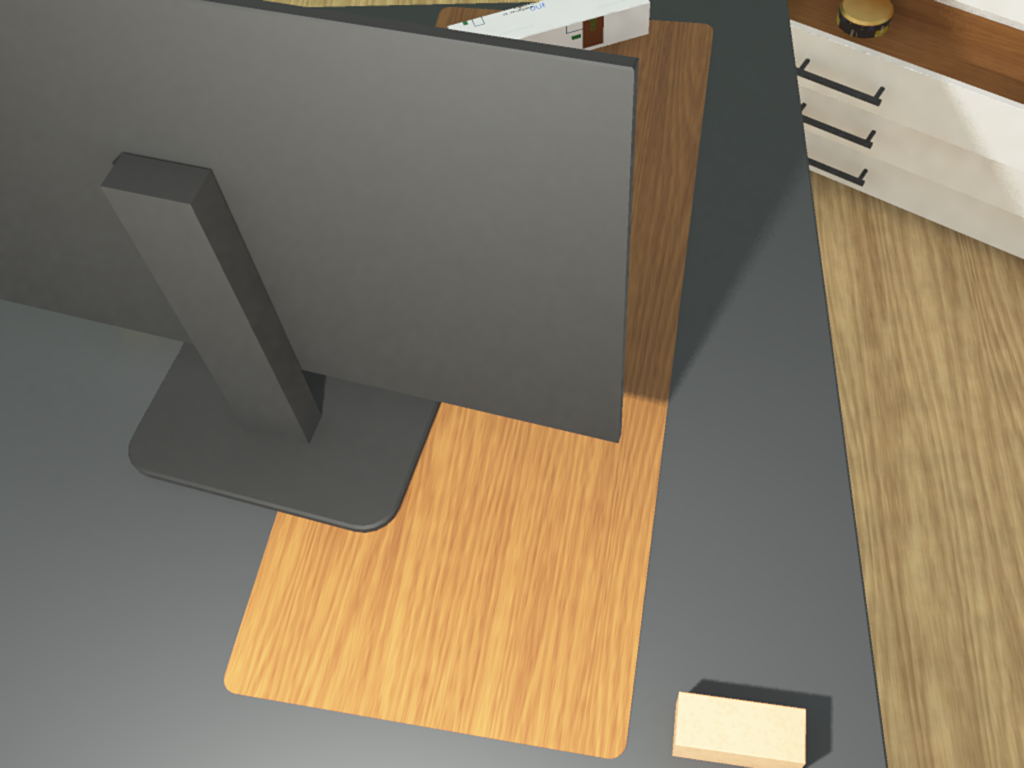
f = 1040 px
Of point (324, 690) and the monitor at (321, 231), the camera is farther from point (324, 690).
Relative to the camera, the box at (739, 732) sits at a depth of 630 millimetres.
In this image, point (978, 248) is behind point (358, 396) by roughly 967 millimetres.
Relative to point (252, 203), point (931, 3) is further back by 1090 millimetres.
